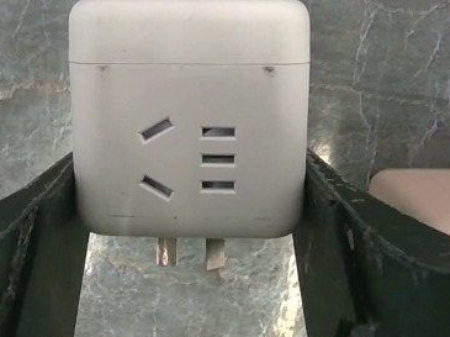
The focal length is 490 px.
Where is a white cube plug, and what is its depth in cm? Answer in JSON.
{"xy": [189, 87], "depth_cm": 10.4}
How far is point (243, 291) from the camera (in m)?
0.18
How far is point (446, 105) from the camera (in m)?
0.16
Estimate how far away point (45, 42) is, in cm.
16.7
